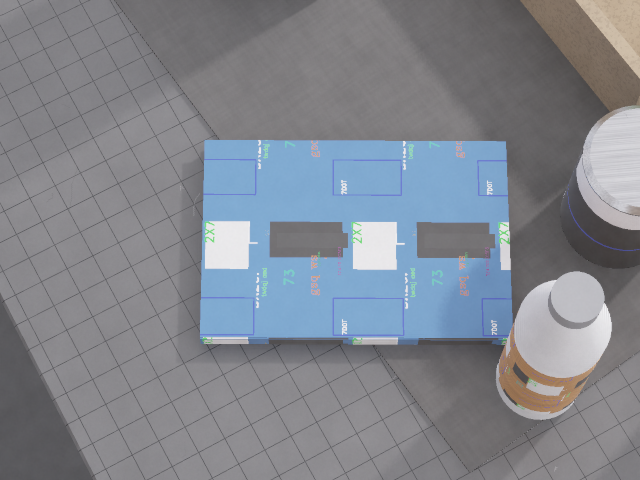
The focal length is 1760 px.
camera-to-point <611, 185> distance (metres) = 1.077
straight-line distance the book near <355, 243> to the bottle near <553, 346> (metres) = 0.199
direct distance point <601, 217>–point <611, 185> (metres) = 0.030
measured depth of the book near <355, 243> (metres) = 1.166
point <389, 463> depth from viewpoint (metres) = 1.132
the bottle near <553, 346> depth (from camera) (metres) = 1.011
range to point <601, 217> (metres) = 1.100
